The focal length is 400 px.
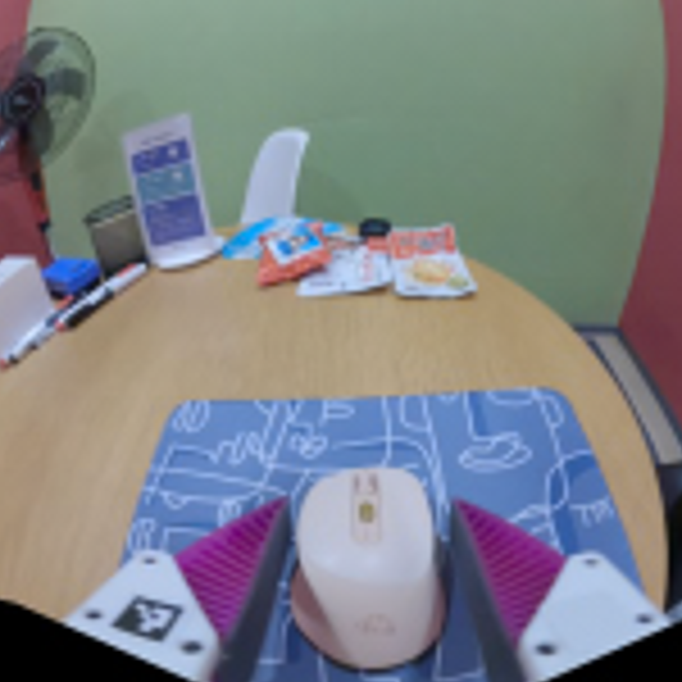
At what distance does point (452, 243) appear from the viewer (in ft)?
1.517

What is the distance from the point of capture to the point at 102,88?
952 millimetres

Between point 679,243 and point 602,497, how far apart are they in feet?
4.422

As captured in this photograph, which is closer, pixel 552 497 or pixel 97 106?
pixel 552 497

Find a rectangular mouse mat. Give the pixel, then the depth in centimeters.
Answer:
(338,443), 25.3 centimeters

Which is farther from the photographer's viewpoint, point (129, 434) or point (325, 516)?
point (129, 434)

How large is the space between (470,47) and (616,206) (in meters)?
0.771

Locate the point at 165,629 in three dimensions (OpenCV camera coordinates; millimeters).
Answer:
(-42, 65, 66)

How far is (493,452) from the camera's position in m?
0.236

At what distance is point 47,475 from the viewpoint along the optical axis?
23.7 cm

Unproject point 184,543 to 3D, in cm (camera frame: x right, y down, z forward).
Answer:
(-9.4, 11.6, 19.8)

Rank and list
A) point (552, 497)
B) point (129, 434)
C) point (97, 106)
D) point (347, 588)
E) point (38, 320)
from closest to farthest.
1. point (347, 588)
2. point (552, 497)
3. point (129, 434)
4. point (38, 320)
5. point (97, 106)

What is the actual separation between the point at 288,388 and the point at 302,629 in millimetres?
182

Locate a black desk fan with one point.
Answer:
(29,102)

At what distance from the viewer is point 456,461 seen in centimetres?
23.4

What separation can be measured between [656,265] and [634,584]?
58.27 inches

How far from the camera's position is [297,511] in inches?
8.43

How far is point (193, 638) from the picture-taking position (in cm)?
6.6

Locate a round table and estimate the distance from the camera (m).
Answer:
(315, 352), 0.336 m

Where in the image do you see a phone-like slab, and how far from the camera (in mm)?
(165,184), 445 mm

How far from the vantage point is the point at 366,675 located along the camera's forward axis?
0.441ft

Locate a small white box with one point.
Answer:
(25, 302)
